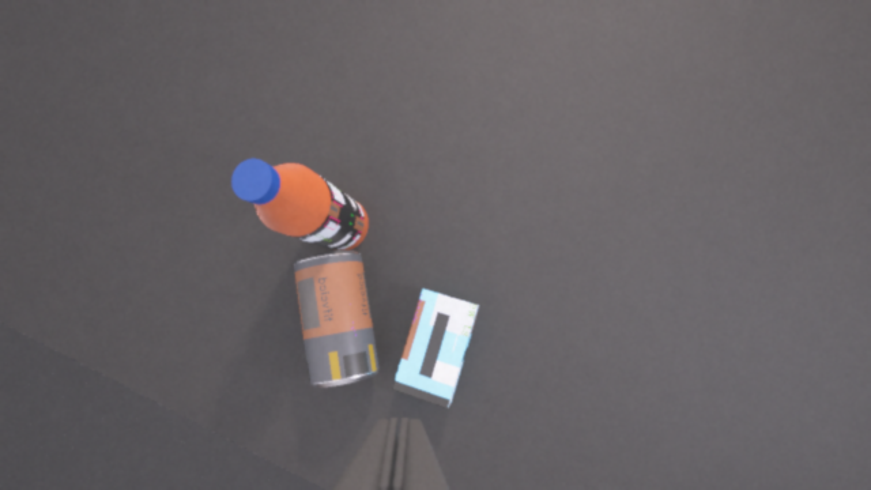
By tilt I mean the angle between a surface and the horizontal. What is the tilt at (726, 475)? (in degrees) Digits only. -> 0
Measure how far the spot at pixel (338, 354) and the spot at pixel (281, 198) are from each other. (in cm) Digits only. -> 15.7
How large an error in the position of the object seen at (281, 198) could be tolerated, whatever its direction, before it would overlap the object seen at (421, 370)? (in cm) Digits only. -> 8.8
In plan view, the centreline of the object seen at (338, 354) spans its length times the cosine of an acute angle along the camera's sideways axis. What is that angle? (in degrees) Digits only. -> 80
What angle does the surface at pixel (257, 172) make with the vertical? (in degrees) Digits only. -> 90
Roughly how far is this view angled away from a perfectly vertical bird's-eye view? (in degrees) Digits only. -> 11
